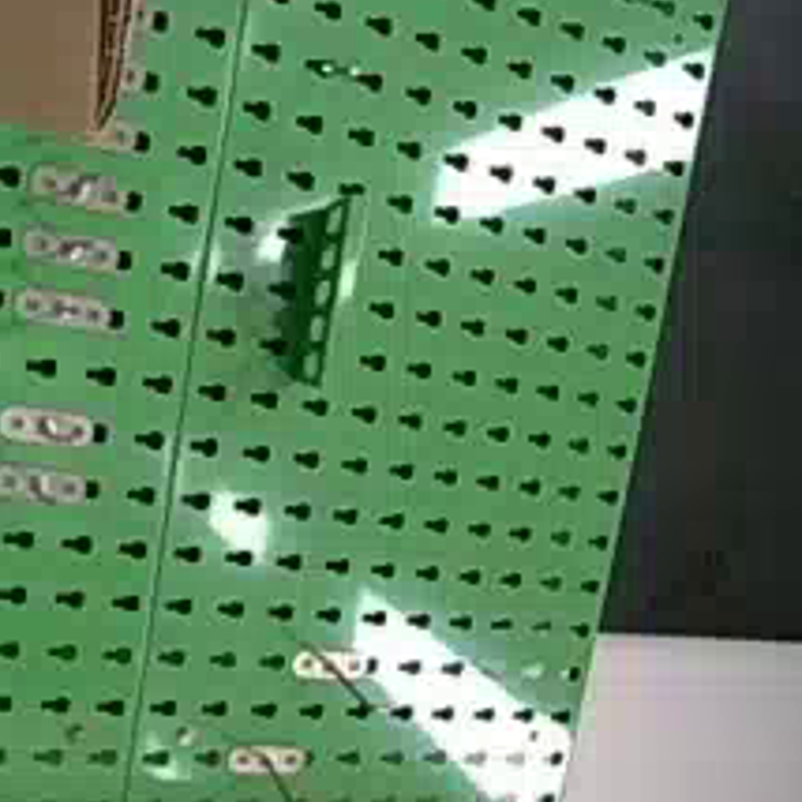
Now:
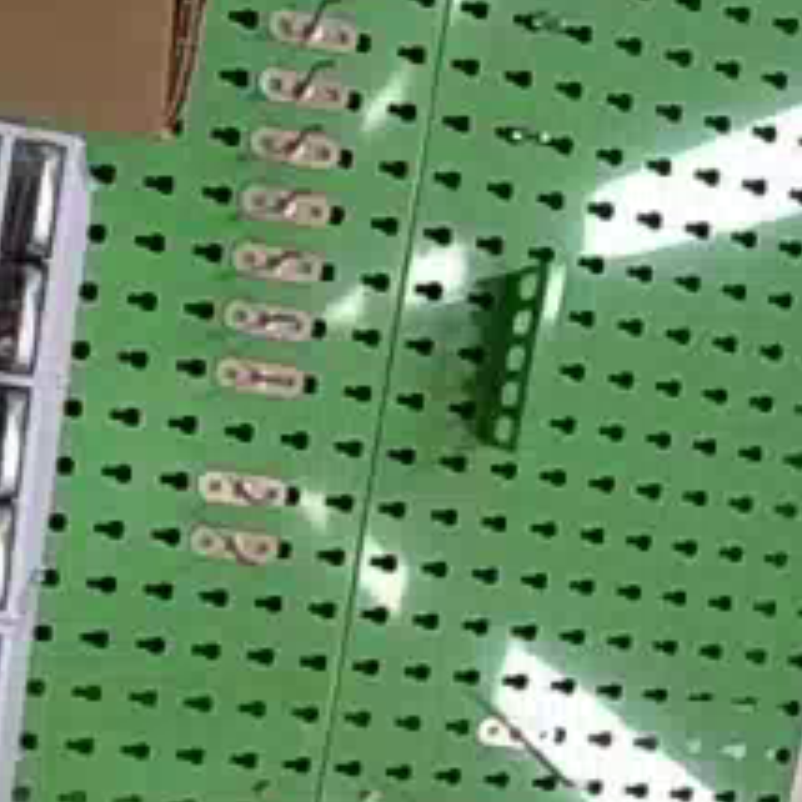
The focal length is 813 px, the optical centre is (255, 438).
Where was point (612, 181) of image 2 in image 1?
[421, 121]
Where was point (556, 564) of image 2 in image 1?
[367, 499]
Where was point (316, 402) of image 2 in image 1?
[123, 337]
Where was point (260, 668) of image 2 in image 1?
[70, 611]
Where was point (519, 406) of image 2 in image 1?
[328, 343]
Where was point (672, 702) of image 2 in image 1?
[477, 629]
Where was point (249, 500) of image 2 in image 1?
[53, 438]
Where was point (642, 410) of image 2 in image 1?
[448, 349]
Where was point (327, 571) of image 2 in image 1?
[138, 511]
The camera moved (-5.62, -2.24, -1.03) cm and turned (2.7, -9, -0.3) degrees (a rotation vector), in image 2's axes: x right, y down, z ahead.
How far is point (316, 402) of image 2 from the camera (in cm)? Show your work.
In image 1: (123, 337)
Lens distortion: small
Corrected for the turn = (123, 337) rotated by (-2.7, 9, 0.3) degrees = (253, 376)
Shift in x = 253 - 316 = -63 px
Pixels from centre = 253 - 255 = -2 px
Depth = (focal length * move right - pixels from centre * move ahead) / shift = (813 * (-5.62) - (-2) * (-1.03)) / (-63) = (-4569.06 - 2.06) / (-63) = -4571.12 / (-63) = 72.6 cm
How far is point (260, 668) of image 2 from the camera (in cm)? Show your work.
In image 1: (70, 611)
Lens distortion: small
Corrected for the turn = (70, 611) rotated by (-2.7, 9, 0.3) degrees = (198, 646)
Shift in x = 198 - 260 = -62 px
Pixels from centre = 198 - 255 = -57 px
Depth = (focal length * move right - pixels from centre * move ahead) / shift = (813 * (-5.62) - (-57) * (-1.03)) / (-62) = (-4569.06 - 58.71) / (-62) = -4627.77 / (-62) = 74.6 cm
